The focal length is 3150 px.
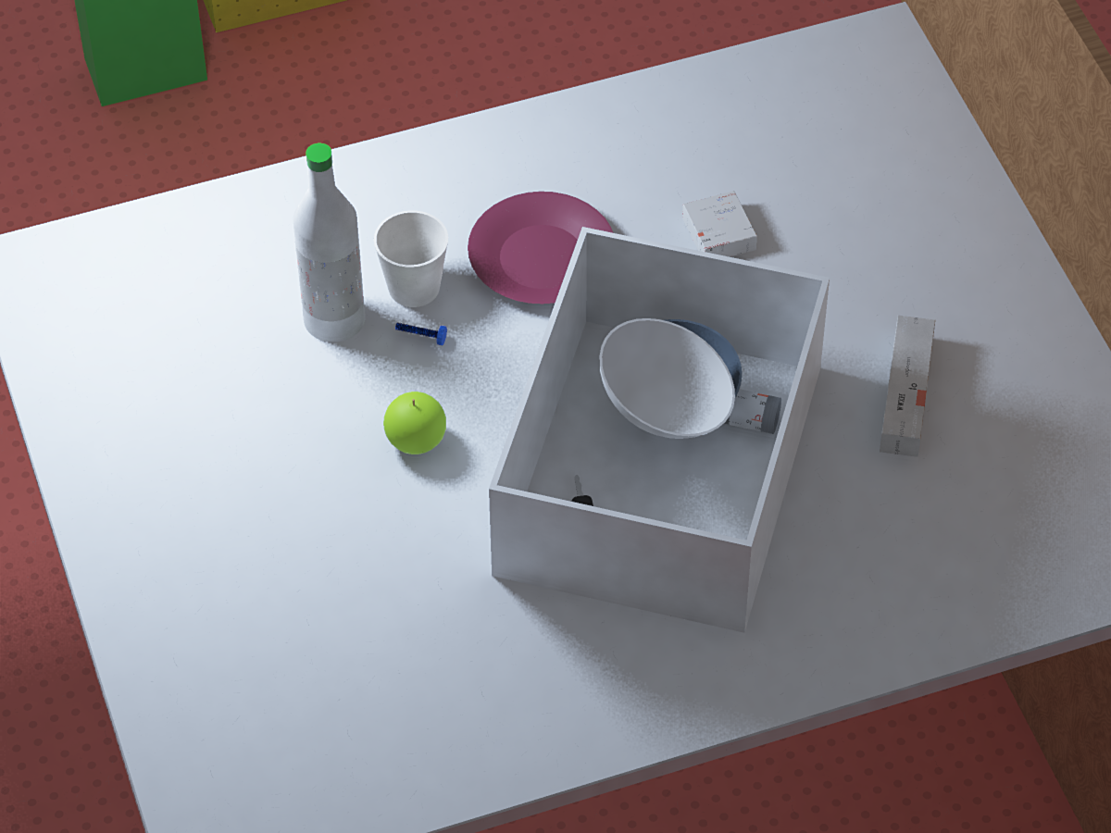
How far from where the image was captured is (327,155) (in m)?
3.64

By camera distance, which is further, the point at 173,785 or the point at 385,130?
the point at 385,130

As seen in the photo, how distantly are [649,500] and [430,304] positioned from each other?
0.40 meters

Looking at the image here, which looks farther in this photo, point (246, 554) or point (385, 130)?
point (385, 130)

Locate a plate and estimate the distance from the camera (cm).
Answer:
(530, 243), 394.6 cm

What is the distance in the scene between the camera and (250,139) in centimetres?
522.7

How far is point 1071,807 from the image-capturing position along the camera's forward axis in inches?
174.84

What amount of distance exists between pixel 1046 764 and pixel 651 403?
1117 millimetres

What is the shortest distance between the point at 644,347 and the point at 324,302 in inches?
15.60

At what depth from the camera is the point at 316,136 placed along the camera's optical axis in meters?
5.23

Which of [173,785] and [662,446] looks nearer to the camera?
[173,785]

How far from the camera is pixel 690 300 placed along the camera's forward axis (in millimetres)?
3784

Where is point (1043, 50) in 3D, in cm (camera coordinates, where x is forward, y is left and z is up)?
(379.0, -58.7, 44.0)

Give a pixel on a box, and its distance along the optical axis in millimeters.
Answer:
[907, 386], 3764 millimeters

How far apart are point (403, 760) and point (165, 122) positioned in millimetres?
2021

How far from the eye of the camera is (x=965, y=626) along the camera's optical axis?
3598mm

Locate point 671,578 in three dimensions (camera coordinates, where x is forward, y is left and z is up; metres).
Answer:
(3.547, -0.131, -0.182)

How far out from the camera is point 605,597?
3.61 meters

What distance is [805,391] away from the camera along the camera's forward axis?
369.4 centimetres
